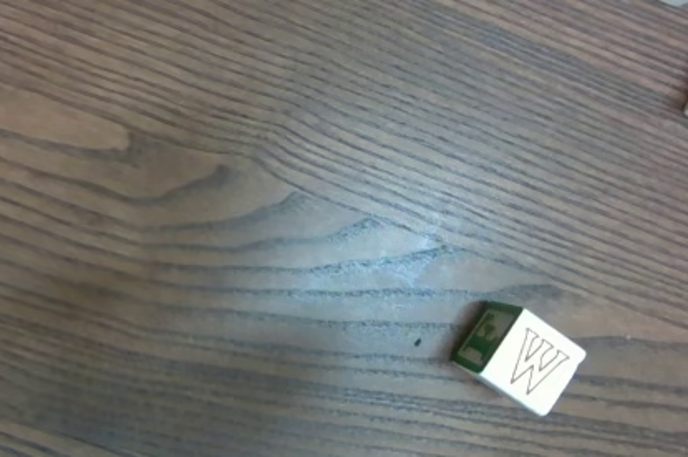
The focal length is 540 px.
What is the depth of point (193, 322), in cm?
21.4
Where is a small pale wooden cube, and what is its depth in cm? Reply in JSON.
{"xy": [521, 356], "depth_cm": 19.5}
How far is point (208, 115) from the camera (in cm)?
20.9
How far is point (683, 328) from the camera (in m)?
0.233
